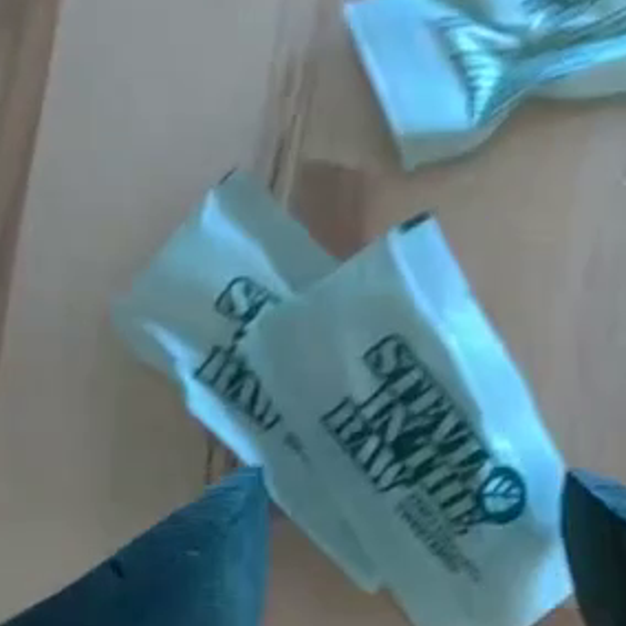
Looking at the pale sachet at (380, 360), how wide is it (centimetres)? 3.5cm.
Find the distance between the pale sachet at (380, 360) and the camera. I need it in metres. 0.112m.
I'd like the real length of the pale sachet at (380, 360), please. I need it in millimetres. 63mm.
